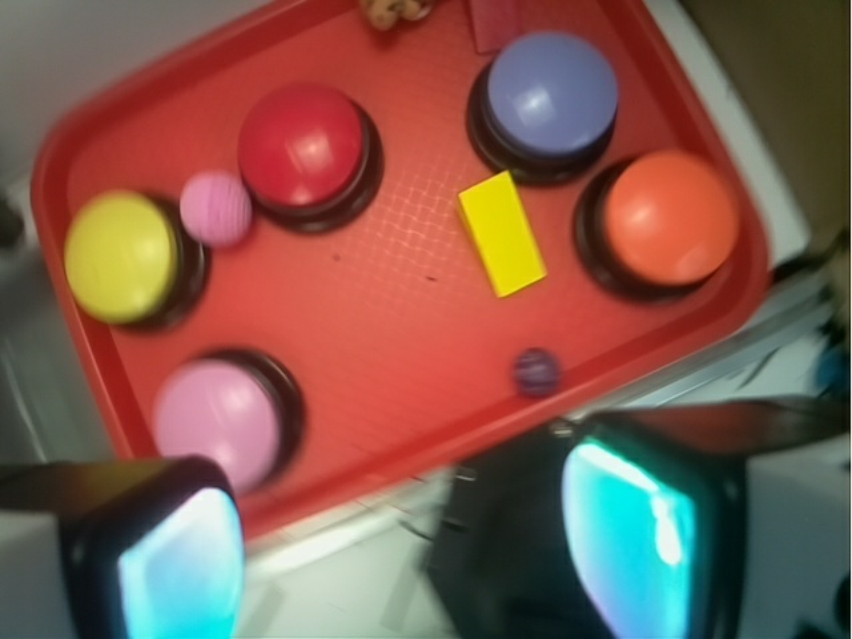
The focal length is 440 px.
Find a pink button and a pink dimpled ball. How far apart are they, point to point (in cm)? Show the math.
Pink button: at (217, 424), depth ~ 23.4 cm
Pink dimpled ball: at (217, 208), depth ~ 24.3 cm
Offset across the image ~ 11.9 cm
Depth offset = 24.3 - 23.4 = 0.9 cm
Straight-line distance = sqrt(offset across the image**2 + depth offset**2) = sqrt(11.9**2 + 0.9**2) = 11.9 cm
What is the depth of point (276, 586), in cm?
26.3
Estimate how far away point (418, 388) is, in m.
0.262
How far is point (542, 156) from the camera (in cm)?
23.8
